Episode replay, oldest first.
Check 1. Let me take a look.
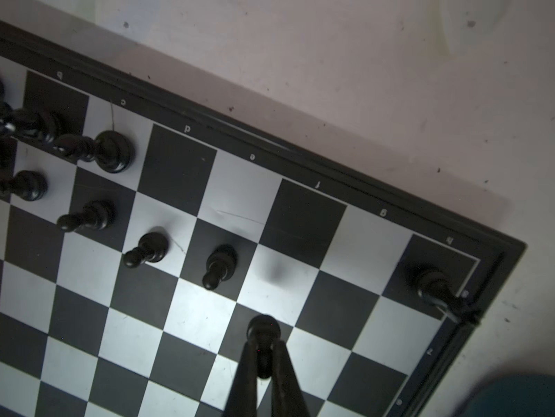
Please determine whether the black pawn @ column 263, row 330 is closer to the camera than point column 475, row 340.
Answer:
Yes
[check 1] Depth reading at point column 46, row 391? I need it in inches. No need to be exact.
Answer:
6 inches
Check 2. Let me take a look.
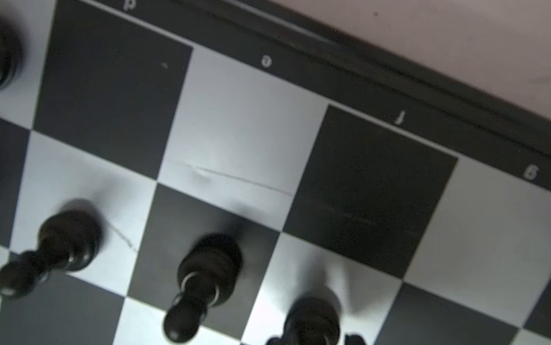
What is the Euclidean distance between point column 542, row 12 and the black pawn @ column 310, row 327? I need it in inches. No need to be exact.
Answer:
4 inches
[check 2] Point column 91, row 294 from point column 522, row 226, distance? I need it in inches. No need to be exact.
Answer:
5 inches
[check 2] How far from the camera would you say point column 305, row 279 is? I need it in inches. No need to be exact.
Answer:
4 inches
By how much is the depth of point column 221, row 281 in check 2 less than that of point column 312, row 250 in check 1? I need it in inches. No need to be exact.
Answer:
1 inch
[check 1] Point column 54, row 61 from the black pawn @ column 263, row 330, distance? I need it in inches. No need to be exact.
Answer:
6 inches
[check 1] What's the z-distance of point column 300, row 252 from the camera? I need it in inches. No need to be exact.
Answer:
5 inches
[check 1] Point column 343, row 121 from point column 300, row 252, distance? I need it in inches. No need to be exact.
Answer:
3 inches
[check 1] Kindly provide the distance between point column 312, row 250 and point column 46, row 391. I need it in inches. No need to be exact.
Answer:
8 inches
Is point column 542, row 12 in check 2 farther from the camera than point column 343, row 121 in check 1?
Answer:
No
